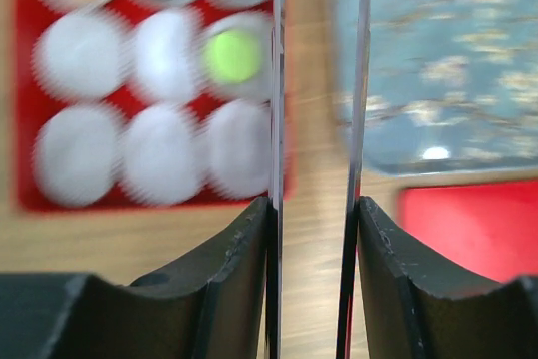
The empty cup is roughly 5.6cm across.
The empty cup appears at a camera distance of 33.2cm.
